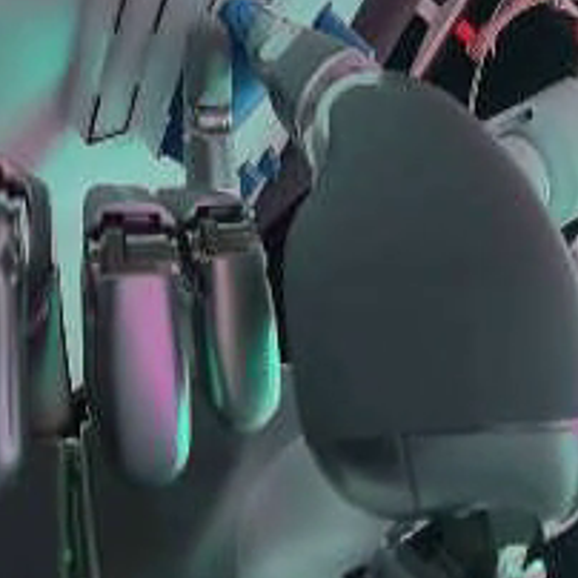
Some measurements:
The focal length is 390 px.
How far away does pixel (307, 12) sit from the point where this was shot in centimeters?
21.4
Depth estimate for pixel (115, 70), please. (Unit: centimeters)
10.8
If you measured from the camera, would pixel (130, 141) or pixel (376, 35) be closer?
pixel (130, 141)
